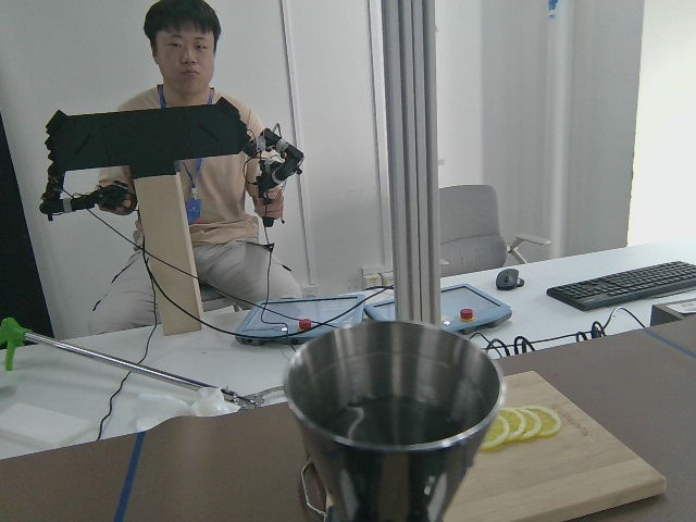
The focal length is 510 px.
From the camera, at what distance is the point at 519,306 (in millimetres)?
1256

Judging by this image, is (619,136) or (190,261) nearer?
(190,261)

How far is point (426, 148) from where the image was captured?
655mm

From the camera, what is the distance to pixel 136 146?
3.759 feet

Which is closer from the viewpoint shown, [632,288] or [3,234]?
[632,288]

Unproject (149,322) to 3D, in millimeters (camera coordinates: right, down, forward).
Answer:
(-556, 164, 1412)

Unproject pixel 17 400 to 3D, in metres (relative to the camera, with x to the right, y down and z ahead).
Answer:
(-0.661, 0.274, 1.006)

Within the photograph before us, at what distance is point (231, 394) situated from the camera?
0.923 meters

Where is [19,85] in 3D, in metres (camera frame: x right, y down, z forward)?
(-1.399, -0.758, 2.135)

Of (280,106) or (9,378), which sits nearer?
(9,378)

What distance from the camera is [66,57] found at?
2.157 meters

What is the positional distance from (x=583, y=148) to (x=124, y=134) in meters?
2.117

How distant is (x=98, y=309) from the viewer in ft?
4.627

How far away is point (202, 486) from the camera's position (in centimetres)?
57.1

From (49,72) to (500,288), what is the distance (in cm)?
206.4

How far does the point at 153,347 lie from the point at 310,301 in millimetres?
394

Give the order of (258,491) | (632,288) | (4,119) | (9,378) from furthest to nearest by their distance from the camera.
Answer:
(4,119) → (632,288) → (9,378) → (258,491)

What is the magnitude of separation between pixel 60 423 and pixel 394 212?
71.0 centimetres

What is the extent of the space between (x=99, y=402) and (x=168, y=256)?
384 mm

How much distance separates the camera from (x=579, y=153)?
248.1 cm

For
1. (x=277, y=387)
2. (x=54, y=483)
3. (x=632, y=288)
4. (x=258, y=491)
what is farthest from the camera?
(x=632, y=288)

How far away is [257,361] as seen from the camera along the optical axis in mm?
1085

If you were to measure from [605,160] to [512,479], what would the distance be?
221.4 cm
